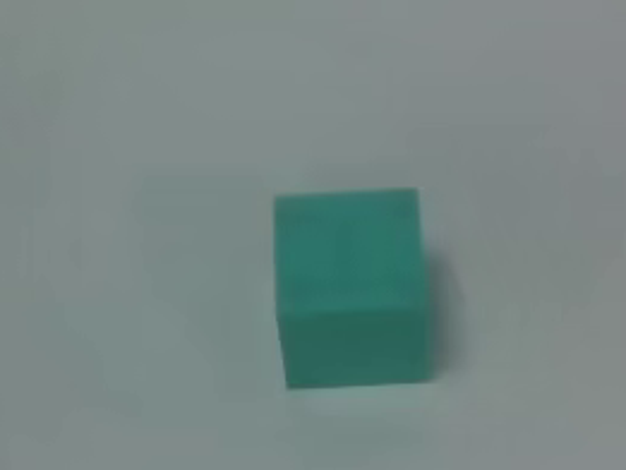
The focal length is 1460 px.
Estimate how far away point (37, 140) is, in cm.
49.6
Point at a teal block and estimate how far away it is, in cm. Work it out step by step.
Location: (351, 274)
Edges: (346, 192), (358, 383)
Size in pixels = sqrt((358 - 346)**2 + (383 - 192)**2) = 191 px
True size ~ 5.4 cm
Distance from the camera = focal length * true size / size in pixels = 1460 * 5.4 / 191 = 41.3 cm
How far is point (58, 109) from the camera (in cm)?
50.3
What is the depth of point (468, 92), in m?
0.482
